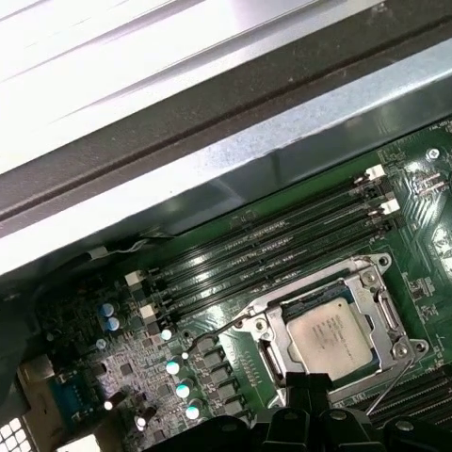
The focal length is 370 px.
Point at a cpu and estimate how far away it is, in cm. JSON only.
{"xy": [329, 333], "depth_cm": 21.4}
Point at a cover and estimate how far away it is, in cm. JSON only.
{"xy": [385, 321], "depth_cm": 21.6}
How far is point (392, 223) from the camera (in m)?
0.220
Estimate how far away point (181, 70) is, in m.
0.252
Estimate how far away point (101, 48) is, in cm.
25.2
